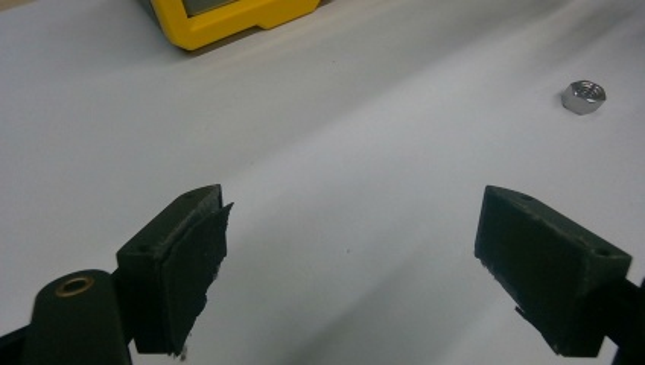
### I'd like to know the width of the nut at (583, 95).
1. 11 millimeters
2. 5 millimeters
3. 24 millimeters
3

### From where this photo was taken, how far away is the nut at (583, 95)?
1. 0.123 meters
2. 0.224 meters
2

